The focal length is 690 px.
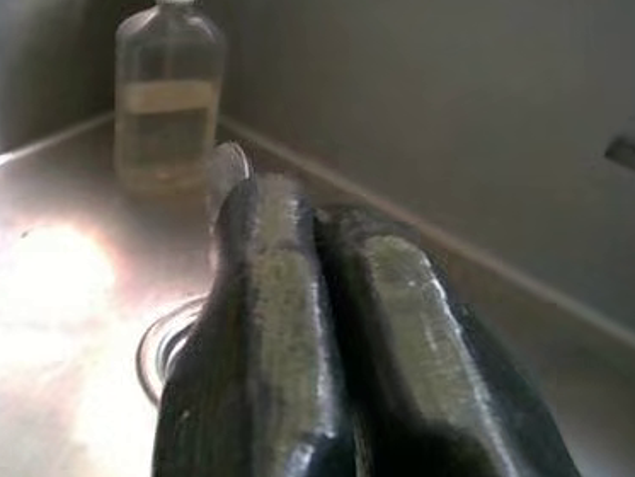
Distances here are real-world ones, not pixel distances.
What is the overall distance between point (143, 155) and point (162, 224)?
0.055m

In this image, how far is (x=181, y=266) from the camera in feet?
1.621

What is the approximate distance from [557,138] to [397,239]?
0.415 metres

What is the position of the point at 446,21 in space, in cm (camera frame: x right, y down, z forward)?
(8.6, -14.7, 46.9)

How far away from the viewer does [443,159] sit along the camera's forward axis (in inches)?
20.37

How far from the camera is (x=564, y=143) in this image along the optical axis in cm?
45.9

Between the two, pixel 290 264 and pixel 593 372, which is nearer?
pixel 290 264

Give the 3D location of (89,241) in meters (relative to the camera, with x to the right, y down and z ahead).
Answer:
(-0.169, 0.002, 0.493)

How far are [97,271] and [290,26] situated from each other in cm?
24.7

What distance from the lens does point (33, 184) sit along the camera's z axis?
0.521 m

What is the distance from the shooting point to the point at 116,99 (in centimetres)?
49.9

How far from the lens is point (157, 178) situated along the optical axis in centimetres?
52.7

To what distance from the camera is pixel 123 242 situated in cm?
50.0

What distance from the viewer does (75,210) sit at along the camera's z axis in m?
0.513

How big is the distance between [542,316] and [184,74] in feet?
0.999

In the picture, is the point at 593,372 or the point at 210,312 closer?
the point at 210,312

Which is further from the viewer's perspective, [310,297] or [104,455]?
[104,455]
